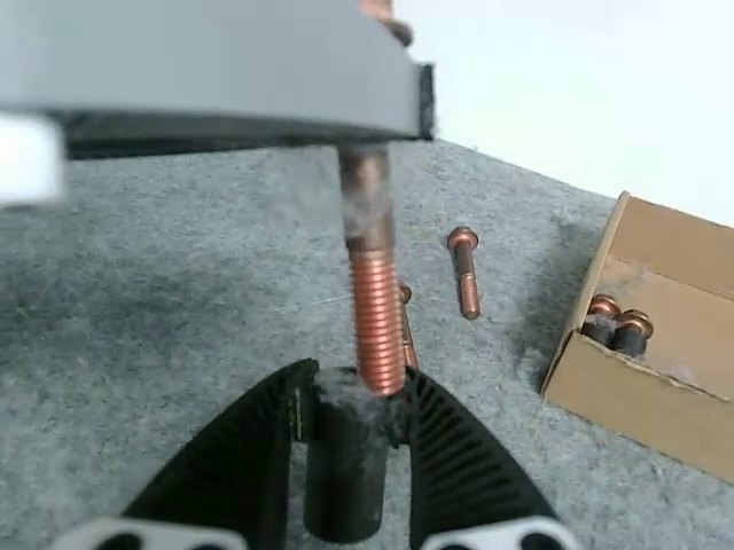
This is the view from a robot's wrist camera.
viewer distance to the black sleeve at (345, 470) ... 10.2 centimeters
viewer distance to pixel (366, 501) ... 10.5 centimeters
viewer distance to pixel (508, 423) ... 24.4 centimeters
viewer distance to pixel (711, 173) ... 39.5 centimeters
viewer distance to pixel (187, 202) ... 36.1 centimeters
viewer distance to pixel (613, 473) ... 23.0 centimeters
